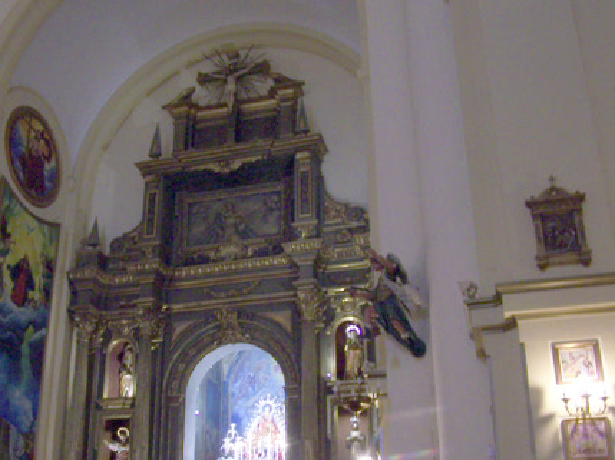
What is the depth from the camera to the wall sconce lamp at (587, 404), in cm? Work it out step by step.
Edges: (560, 400), (609, 400)
Real size across the view ≈ 35.4 cm
Size in pixels = 609 - 560 = 49 px
Focal length ≈ 810 px
Depth = focal length · real size / size in pixels = 810 · 35.4 / 49 = 585.2 cm
